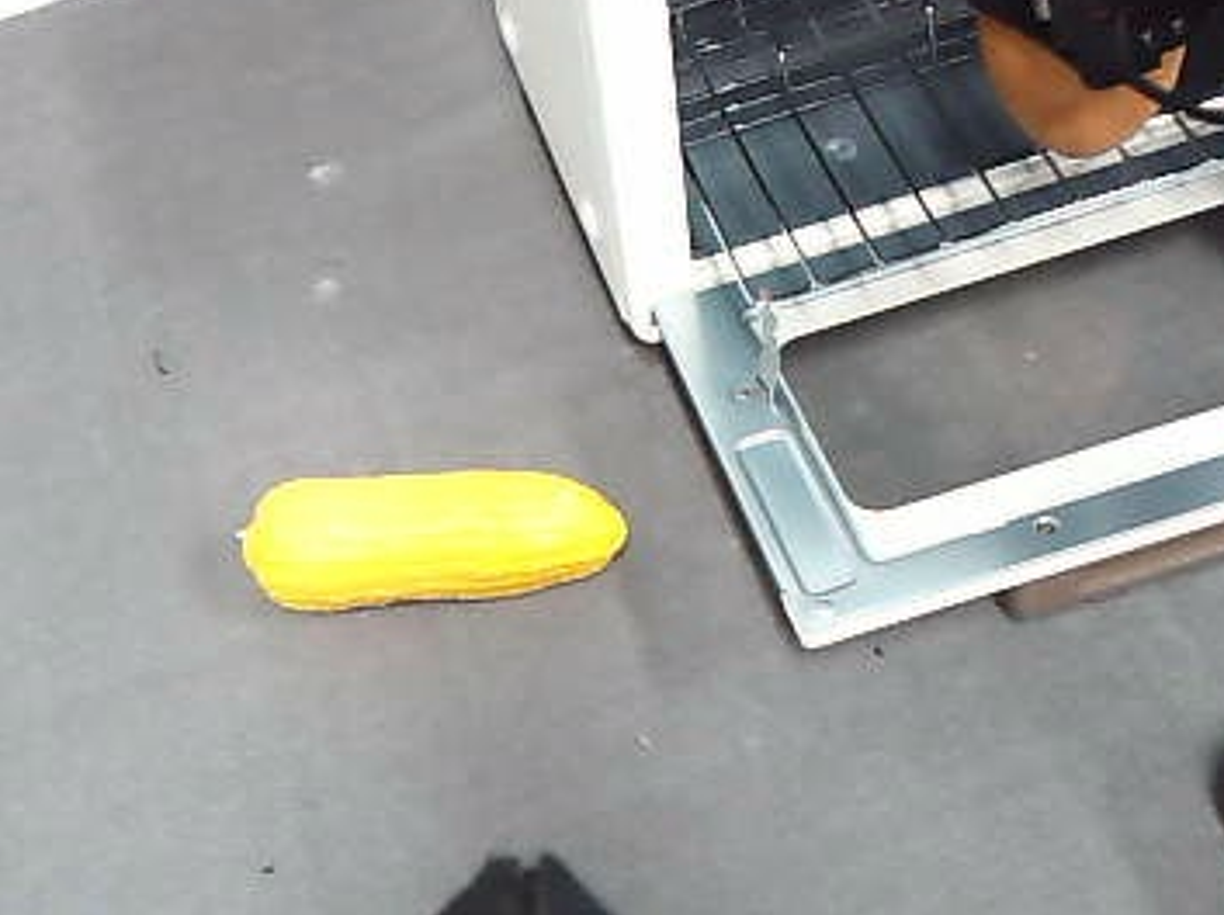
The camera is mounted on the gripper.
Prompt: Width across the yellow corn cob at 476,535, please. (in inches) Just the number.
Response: 1.7

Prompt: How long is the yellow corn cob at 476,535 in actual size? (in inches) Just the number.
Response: 5.3

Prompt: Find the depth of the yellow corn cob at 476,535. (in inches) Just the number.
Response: 21.5

